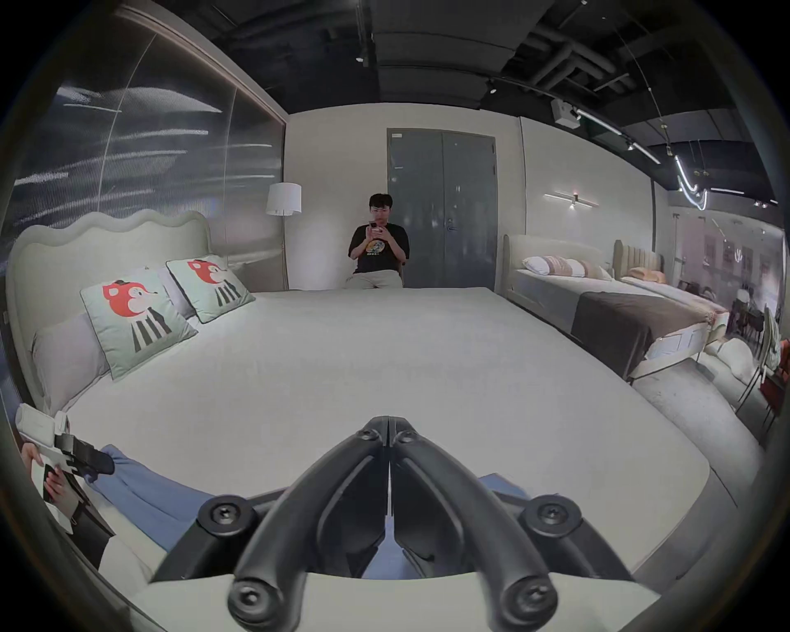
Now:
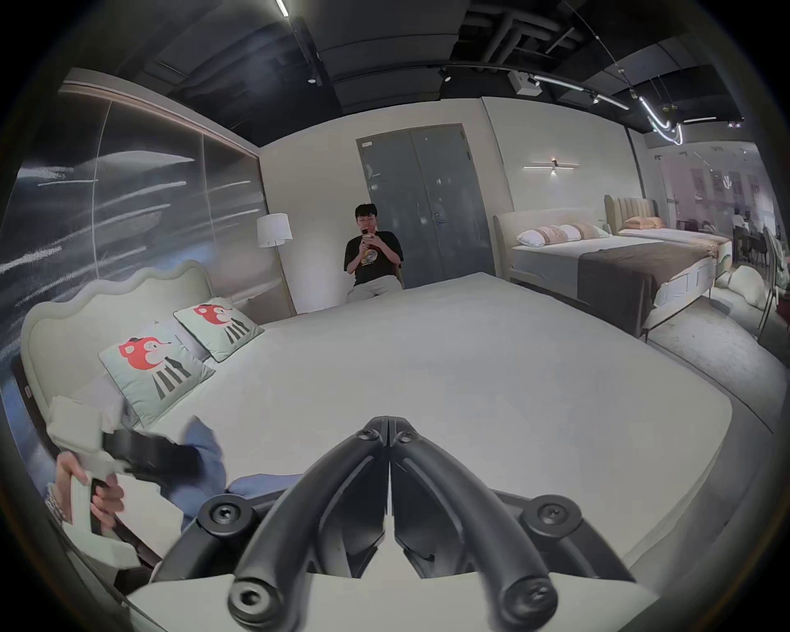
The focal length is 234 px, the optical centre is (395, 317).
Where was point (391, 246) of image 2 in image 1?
[399, 242]
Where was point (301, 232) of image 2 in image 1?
[311, 207]
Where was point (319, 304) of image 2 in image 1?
[315, 284]
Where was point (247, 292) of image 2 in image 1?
[245, 256]
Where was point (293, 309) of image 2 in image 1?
[287, 283]
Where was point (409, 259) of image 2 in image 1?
[413, 259]
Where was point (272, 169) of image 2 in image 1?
[296, 138]
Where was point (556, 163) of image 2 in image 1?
[576, 198]
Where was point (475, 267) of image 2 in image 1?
[477, 281]
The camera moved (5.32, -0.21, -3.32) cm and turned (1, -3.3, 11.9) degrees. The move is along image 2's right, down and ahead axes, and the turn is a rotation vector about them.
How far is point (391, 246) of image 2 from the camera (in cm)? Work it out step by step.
Match in image 1: (399, 242)
Lens distortion: small
Without the rotation = (399, 242) rotated by (-1, 3.3, -11.9) degrees = (397, 246)
Shift in x = 397 − 391 = 6 px, too small to triangulate
Estimated depth ≈ 194.4 cm
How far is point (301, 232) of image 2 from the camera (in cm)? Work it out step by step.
Match in image 1: (311, 207)
Lens distortion: too large to triangulate
Estimated depth ≈ 281.9 cm
